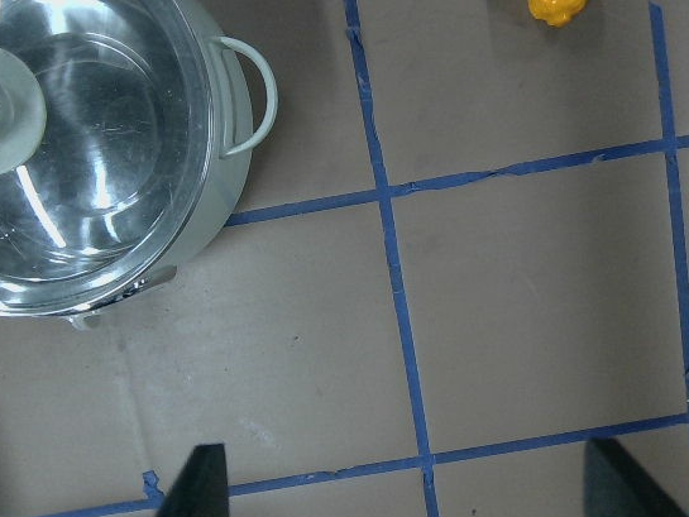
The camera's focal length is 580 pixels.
Input: Distance, the spot at x=684, y=333 to the spot at x=419, y=290?
1. 0.231 metres
2. 0.482 metres
3. 2.099 metres
4. 1.006 metres
Output: 1.
Input: What distance separates the spot at x=319, y=397 from the spot at x=431, y=413?
1. 0.099 metres
2. 0.050 metres
3. 0.025 metres
4. 0.198 metres
Output: 1.
Input: Next, the distance between the spot at x=646, y=392 and the spot at x=317, y=350.
1. 1.073 metres
2. 0.692 metres
3. 0.287 metres
4. 0.446 metres
Output: 3.
Input: Give me the depth of the spot at x=317, y=350.
1. 2.400 metres
2. 0.232 metres
3. 0.506 metres
4. 1.101 metres
Output: 3.
Input: I'd like the distance from the camera to the spot at x=684, y=333.
1. 1.150 metres
2. 0.492 metres
3. 0.752 metres
Output: 2.
Input: Is the spot at x=646, y=392 less than 0.8 metres out from the lens?
1. No
2. Yes
Output: 2.
Input: Can you tell how far the spot at x=319, y=397 is from the camera?
1. 0.513 metres
2. 1.080 metres
3. 0.116 metres
4. 0.244 metres
Output: 1.
